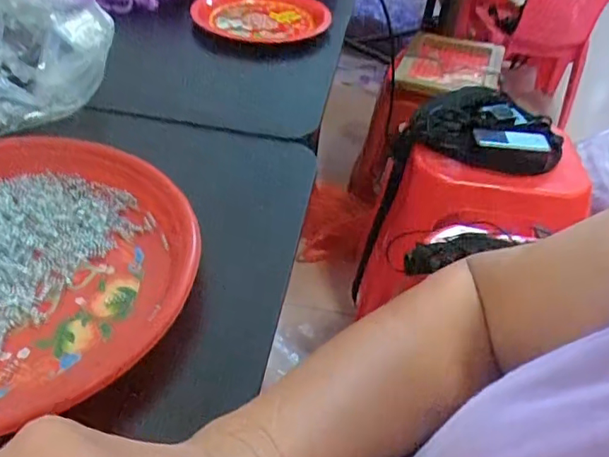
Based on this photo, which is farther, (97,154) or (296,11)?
(296,11)

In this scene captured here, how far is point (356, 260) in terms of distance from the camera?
1.429 metres

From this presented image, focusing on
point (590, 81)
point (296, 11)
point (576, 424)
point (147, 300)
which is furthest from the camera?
point (590, 81)

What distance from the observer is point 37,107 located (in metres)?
0.456

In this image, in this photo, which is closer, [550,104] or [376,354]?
[376,354]

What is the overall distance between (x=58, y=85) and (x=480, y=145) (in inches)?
28.50

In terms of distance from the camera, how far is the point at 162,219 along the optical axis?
14.83 inches

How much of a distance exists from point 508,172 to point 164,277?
793 mm

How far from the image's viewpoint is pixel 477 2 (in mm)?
1948

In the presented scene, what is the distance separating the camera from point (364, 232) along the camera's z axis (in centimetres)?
134.5

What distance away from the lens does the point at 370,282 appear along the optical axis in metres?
1.109

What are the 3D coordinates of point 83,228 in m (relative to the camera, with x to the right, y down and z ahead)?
(-0.152, 0.000, 0.365)

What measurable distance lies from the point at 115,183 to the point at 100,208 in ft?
0.079

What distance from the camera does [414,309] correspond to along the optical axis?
0.329 m

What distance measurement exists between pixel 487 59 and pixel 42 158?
4.095ft

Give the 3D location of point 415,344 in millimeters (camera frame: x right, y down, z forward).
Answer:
(62, 65, 307)

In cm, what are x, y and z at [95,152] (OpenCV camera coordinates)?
(-15.4, -5.6, 39.3)

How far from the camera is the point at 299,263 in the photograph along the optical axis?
1407 millimetres

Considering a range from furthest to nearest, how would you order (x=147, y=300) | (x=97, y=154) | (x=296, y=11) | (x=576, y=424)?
(x=296, y=11) > (x=97, y=154) > (x=147, y=300) > (x=576, y=424)

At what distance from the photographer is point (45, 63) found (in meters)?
0.462

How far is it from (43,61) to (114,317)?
279mm

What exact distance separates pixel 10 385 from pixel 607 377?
278 millimetres

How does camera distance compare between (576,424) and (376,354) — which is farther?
(376,354)
